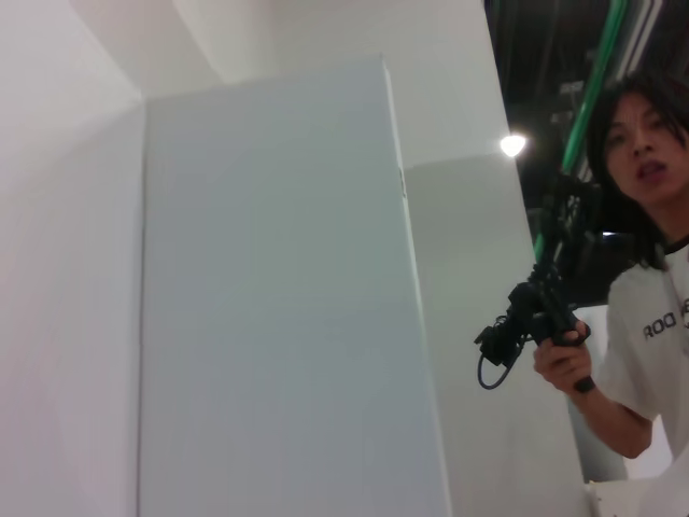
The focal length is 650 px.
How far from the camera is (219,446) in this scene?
810mm

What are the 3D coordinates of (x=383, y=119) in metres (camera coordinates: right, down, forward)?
(0.066, -0.203, 0.940)

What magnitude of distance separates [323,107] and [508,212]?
3.902ft

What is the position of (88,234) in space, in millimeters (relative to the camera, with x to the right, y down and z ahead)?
(-299, -32, 794)

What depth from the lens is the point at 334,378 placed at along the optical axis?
0.818 metres

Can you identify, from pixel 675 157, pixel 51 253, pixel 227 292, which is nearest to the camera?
pixel 51 253

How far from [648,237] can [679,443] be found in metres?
0.350

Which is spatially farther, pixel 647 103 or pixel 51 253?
pixel 647 103

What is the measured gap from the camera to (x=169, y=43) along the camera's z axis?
48.05 inches

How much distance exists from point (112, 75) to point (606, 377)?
3.180 feet

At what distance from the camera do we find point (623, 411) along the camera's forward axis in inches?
44.37

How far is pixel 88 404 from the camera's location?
29.15 inches

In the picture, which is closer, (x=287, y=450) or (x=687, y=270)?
(x=287, y=450)

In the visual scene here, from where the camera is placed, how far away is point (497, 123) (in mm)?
2174

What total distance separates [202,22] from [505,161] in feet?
3.477

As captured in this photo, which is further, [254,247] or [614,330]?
[614,330]

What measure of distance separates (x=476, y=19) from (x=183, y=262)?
1.868 m

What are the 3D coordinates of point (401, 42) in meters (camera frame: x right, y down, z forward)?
(0.231, -0.794, 2.394)

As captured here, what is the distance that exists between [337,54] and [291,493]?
1938mm

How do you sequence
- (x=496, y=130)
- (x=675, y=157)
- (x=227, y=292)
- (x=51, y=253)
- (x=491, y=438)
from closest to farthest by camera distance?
(x=51, y=253) → (x=227, y=292) → (x=675, y=157) → (x=491, y=438) → (x=496, y=130)

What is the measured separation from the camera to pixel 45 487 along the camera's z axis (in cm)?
64.8

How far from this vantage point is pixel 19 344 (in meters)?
0.639

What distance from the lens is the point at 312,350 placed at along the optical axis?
2.740 feet
